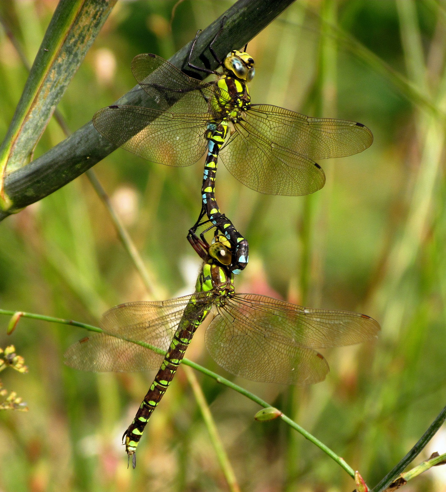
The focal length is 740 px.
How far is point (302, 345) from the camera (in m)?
0.216
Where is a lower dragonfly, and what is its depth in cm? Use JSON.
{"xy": [227, 335], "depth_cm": 22.1}
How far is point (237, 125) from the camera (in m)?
0.224
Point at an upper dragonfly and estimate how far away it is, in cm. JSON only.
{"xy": [245, 125], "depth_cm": 22.5}
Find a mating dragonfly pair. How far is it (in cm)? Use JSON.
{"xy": [258, 168], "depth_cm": 22.1}
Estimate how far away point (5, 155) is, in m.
0.152
